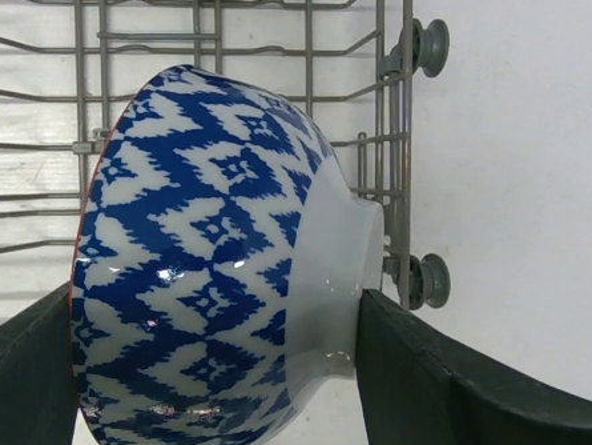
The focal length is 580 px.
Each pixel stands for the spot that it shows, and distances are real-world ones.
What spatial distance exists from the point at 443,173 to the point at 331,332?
28.7 cm

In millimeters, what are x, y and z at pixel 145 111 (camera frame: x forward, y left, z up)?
(121, 32, 24)

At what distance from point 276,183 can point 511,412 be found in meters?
0.07

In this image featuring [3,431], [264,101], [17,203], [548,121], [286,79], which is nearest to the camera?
[3,431]

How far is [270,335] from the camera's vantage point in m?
0.12

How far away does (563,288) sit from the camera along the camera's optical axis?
42.8 centimetres

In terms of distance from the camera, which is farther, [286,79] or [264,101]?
[286,79]

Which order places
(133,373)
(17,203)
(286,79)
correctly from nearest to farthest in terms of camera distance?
(133,373)
(17,203)
(286,79)

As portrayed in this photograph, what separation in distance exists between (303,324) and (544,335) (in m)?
0.35

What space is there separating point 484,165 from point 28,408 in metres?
0.36

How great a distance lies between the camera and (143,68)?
345mm

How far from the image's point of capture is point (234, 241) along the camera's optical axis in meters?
0.11

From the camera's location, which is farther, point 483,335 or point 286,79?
point 483,335

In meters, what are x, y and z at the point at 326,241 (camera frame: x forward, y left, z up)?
(0.129, -0.006, -0.004)

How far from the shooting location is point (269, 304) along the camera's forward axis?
11.6 cm

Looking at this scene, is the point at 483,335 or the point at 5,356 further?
the point at 483,335

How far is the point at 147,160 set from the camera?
11.4cm

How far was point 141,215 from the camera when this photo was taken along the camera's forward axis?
11.0cm

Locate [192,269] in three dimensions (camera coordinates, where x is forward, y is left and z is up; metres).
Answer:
(0.110, 0.020, -0.009)

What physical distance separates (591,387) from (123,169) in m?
0.43

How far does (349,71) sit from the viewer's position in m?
0.38

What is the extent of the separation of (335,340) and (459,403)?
0.06m

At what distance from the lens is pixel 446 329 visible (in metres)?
0.41
